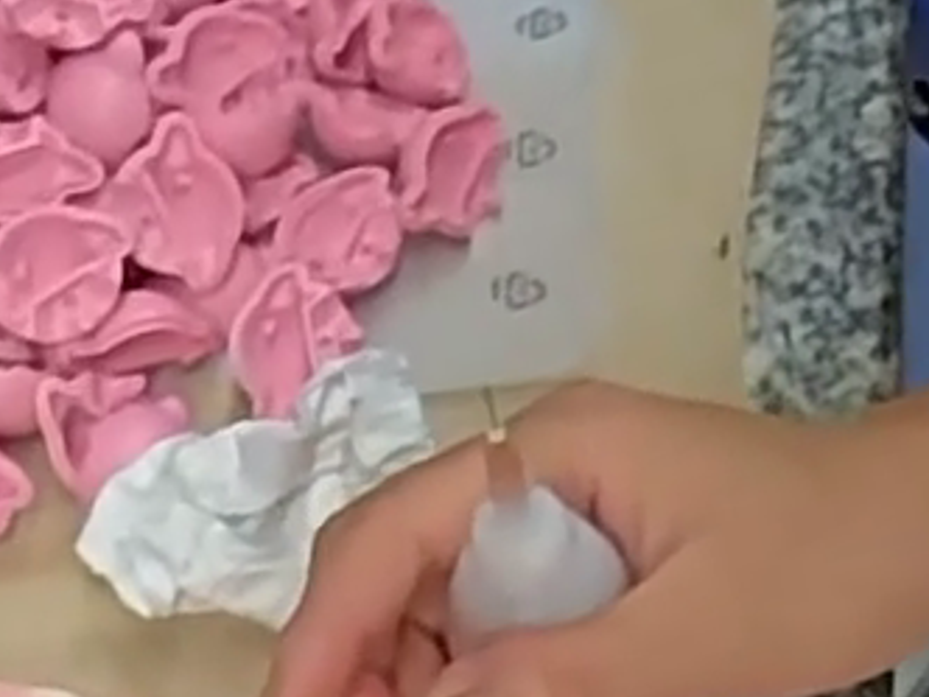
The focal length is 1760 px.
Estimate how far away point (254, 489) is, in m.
0.36
